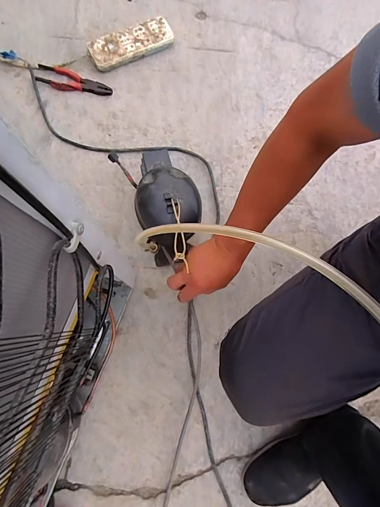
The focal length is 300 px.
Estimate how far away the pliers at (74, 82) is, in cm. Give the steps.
Edge pixels: (35, 76), (112, 92)
Actual span parallel to the image plane ≈ 20.1 cm
Apparent span = √((112 - 35)² + (92 - 76)²) = 79 px
Depth = focal length · actual span / apparent span = 300 · 20.1 / 79 = 76.3 cm
